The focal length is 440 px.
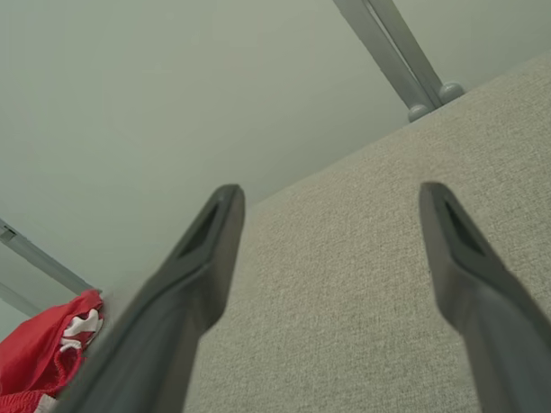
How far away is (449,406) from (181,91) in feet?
2.071

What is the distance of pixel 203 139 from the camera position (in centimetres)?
79.2

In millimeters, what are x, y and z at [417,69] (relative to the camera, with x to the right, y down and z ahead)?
(213, -204, 633)

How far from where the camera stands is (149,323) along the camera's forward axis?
0.251 ft

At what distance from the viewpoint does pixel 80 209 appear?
3.100 ft

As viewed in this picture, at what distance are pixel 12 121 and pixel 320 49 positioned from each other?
22.17 inches

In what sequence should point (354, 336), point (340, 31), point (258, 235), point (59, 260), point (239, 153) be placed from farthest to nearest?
point (59, 260), point (239, 153), point (340, 31), point (258, 235), point (354, 336)

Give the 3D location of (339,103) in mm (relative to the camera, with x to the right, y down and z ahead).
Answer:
(106, -167, 707)

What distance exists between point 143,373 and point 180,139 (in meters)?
0.756

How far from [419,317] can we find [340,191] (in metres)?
0.183

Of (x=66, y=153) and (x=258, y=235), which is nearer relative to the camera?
(x=258, y=235)

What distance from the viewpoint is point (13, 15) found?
26.40 inches

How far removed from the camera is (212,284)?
8.8cm

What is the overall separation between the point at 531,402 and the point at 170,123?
30.28 inches

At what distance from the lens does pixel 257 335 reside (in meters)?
0.365

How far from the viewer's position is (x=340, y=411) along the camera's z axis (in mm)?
266

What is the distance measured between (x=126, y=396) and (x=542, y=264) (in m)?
0.237

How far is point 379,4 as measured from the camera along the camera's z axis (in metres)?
0.579

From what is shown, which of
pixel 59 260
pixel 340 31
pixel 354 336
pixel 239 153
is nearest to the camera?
pixel 354 336

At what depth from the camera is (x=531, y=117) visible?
317mm

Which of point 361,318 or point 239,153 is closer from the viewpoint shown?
point 361,318

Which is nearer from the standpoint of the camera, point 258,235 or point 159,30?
point 258,235

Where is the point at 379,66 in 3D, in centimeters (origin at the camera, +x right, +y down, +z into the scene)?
(15.9, -21.4, 64.9)
